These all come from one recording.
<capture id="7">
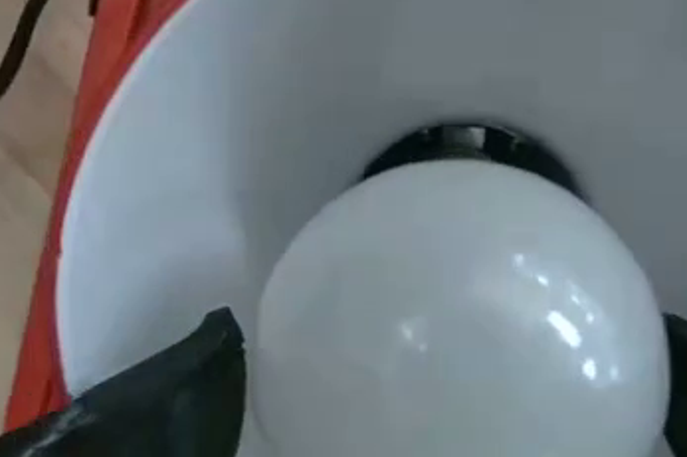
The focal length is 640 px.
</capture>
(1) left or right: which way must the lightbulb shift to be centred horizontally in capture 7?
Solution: left
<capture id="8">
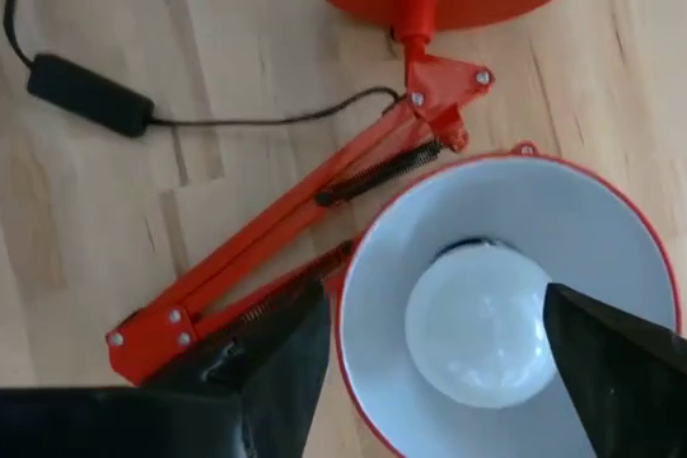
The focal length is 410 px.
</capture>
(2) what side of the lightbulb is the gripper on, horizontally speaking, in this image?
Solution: left
